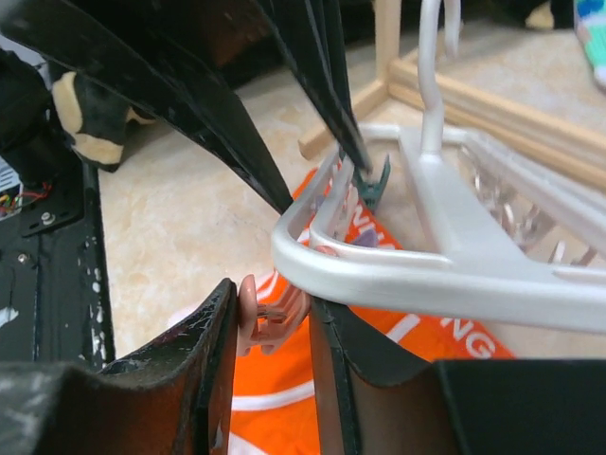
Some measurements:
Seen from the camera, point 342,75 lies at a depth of 17 centimeters.
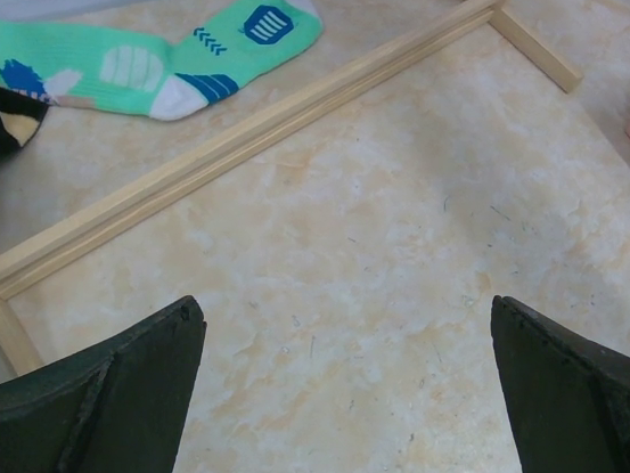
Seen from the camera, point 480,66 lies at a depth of 55 centimeters.
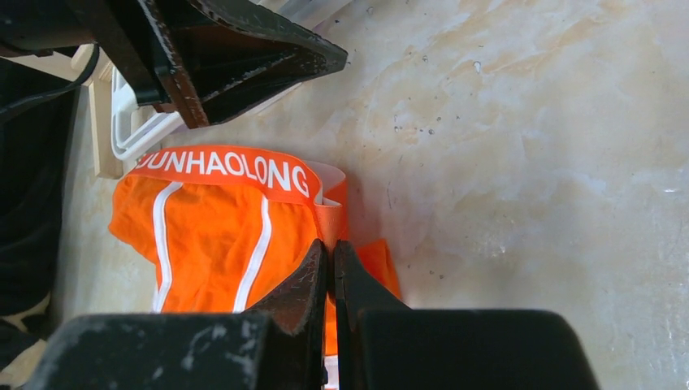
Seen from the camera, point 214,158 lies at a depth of 26 centimeters.
